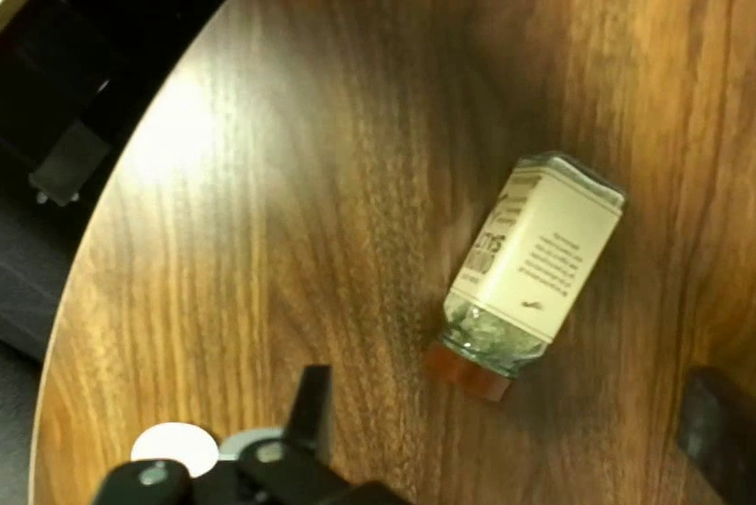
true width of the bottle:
5.1 cm.
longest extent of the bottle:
10.6 cm.
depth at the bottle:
27.0 cm.
